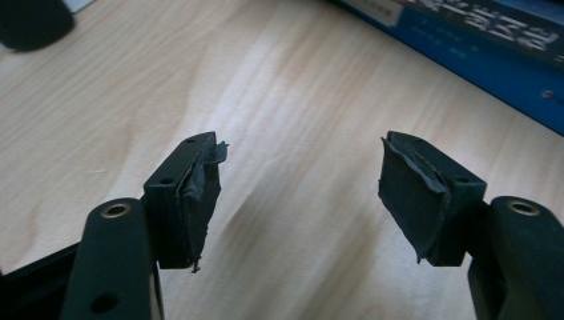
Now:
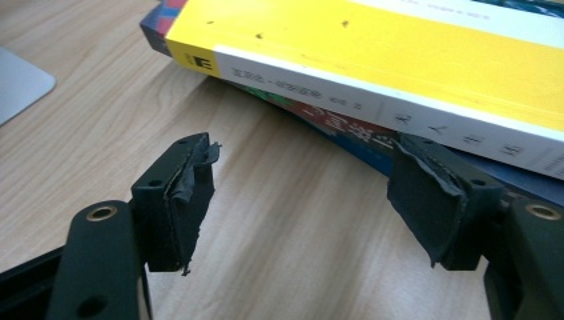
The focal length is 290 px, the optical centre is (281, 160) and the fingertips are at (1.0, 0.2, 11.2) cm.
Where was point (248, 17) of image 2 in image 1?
out of view
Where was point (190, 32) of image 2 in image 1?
out of view
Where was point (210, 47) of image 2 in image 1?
out of view
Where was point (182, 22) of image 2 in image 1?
out of view
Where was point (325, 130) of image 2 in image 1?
[383, 20]
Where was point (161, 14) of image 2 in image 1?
out of view
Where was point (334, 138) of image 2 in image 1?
[394, 30]
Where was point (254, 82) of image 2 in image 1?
out of view
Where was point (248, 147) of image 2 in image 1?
[305, 41]
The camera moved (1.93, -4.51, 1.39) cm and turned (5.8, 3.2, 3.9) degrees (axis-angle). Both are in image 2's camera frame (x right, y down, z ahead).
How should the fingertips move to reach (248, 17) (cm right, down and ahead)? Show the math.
Same point in image 1: out of view, so can't triangulate
Depth by eye ≈ 12.3 cm
Right of the camera = (x - centre x) * depth / focal length = (248 - 281) * 12.3 / 290 = -1.4 cm
Down from the camera = (y - centre y) * depth / focal length = (17 - 160) * 12.3 / 290 = -6.1 cm
From the fingertips = (right, down, depth) - fingertips = (-1.4, -6.1, 12.3) - (1.0, 0.2, 11.2) = (-2.4, -6.3, 1.1) cm
Between the fingers? no
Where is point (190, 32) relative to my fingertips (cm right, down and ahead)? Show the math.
Same point in image 1: out of view, so can't triangulate
Depth by eye ≈ 12.4 cm
Right of the camera = (x - centre x) * depth / focal length = (190 - 281) * 12.4 / 290 = -3.9 cm
Down from the camera = (y - centre y) * depth / focal length = (32 - 160) * 12.4 / 290 = -5.5 cm
From the fingertips = (right, down, depth) - fingertips = (-3.9, -5.5, 12.4) - (1.0, 0.2, 11.2) = (-4.9, -5.7, 1.2) cm
Between the fingers? no
